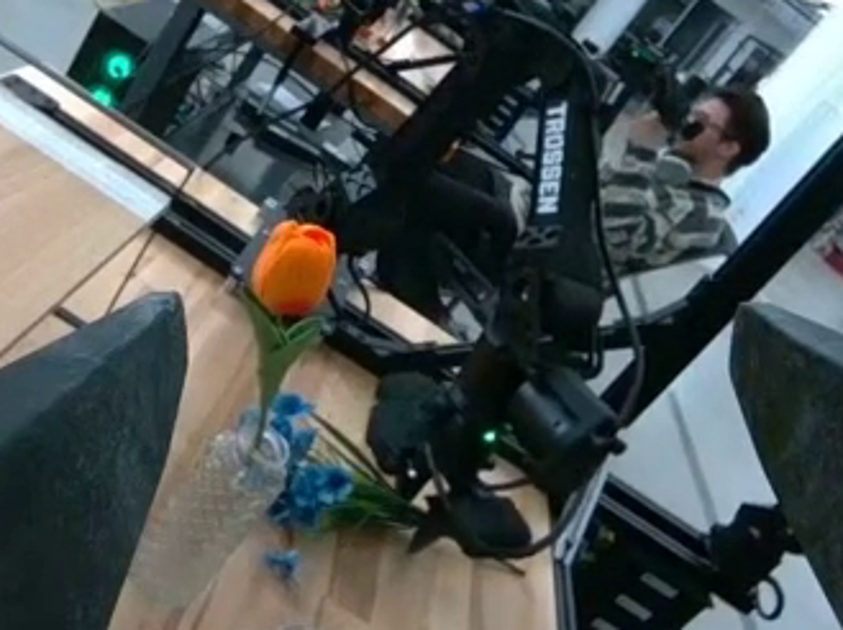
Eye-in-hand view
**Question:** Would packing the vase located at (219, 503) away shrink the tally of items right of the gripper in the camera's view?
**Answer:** no

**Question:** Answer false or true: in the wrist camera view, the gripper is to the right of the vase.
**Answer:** true

